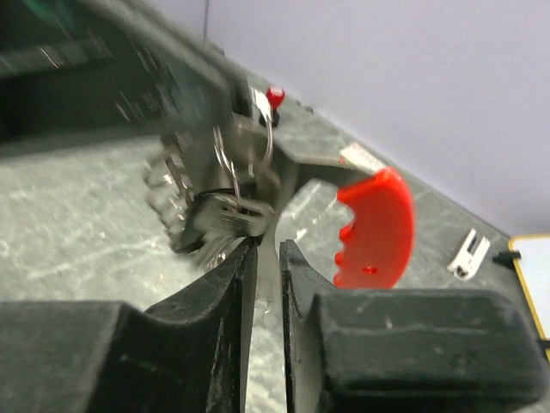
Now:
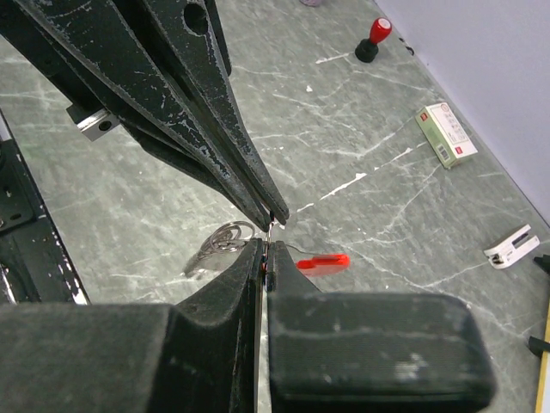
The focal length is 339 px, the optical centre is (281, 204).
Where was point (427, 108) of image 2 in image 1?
[342, 153]
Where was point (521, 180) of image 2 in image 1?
[448, 192]
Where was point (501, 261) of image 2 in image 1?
[466, 272]
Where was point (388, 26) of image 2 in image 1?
[280, 93]
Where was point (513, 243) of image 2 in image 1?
[468, 250]
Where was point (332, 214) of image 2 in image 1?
hidden
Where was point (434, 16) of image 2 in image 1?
[318, 76]
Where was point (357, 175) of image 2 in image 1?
[298, 233]
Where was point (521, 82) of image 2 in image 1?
[411, 108]
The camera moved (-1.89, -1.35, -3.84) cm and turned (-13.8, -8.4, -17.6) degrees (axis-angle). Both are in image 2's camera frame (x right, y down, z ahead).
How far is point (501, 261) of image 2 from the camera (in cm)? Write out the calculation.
In image 1: (466, 272)
Lens distortion: small
Without the rotation = (466, 272) rotated by (13.8, 8.4, 17.6) degrees = (507, 256)
Parallax in x = 507 − 501 = 6 px, too small to triangulate
Depth by eye ≈ 54.2 cm
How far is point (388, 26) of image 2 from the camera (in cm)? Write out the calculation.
In image 1: (280, 93)
Lens distortion: small
Without the rotation = (280, 93) rotated by (13.8, 8.4, 17.6) degrees = (385, 5)
Parallax in y = 5 − 26 = -21 px
Pixels from centre = 5 − 204 = -199 px
Depth = (focal length × move down − pixels from centre × move ahead) / parallax = (339 × (-1.35) − (-199) × (-3.84)) / (-21) = (-457.65 − 764.16) / (-21) = -1221.81 / (-21) = 58.2 cm
